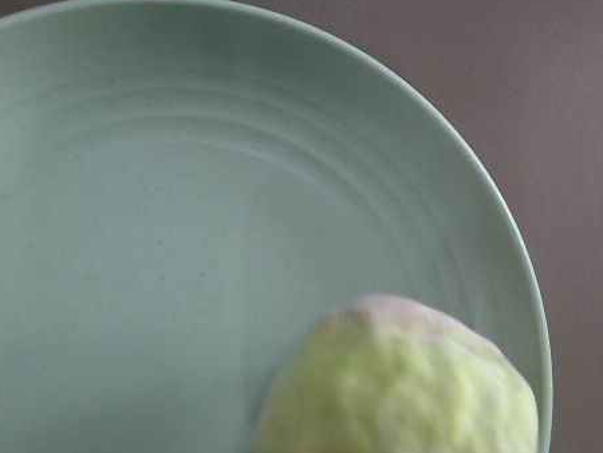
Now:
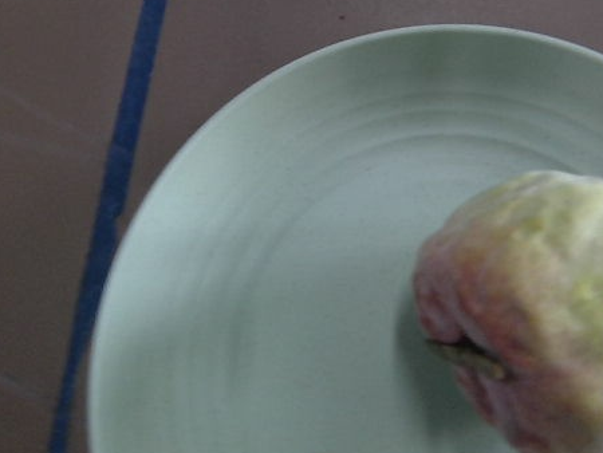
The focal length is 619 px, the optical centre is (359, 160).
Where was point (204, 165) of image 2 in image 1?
out of view
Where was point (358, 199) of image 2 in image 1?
[62, 194]
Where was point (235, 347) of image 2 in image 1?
out of view
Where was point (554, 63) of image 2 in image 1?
[286, 43]
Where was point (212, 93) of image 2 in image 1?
out of view
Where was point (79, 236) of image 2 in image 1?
out of view
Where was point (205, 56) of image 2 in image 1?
out of view
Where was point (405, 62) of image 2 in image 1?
[109, 35]
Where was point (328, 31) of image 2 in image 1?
out of view
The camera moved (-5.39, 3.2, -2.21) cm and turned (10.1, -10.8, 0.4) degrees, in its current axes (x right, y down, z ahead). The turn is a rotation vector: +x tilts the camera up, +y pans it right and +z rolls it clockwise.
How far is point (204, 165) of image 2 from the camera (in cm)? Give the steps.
In image 1: out of view, so can't triangulate
Depth: about 20.5 cm
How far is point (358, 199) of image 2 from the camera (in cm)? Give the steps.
In image 1: (62, 194)
Lens distortion: small
Without the rotation = (62, 194) rotated by (-10.1, 10.8, -0.4) degrees = (191, 301)
Parallax in x = 191 - 358 = -167 px
Pixels from centre = 191 - 359 = -168 px
Depth = (focal length * move right - pixels from centre * move ahead) / parallax = (619 * (-5.39) - (-168) * (-2.21)) / (-167) = (-3336.41 - 371.28) / (-167) = -3707.69 / (-167) = 22.2 cm
